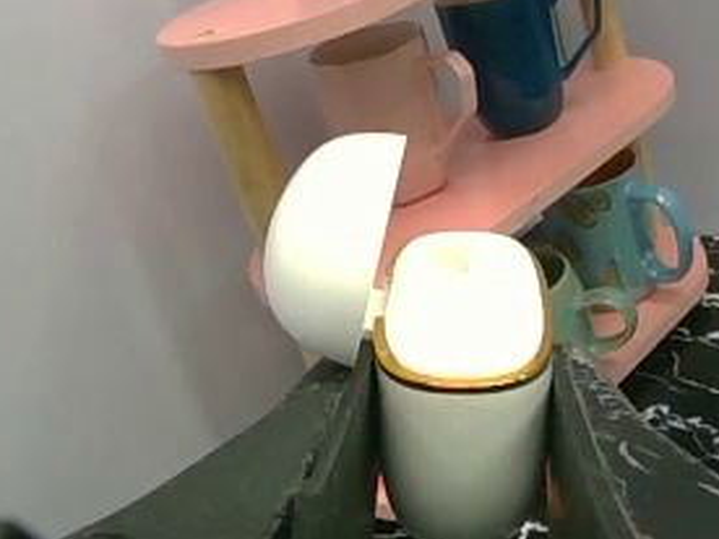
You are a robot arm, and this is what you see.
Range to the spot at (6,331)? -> 26.8 in
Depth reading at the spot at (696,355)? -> 30.8 in
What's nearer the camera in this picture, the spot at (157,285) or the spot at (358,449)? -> the spot at (358,449)
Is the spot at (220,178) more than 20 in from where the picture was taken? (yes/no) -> yes
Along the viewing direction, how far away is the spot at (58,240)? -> 27.5 in
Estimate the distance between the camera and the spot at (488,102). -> 29.8 in
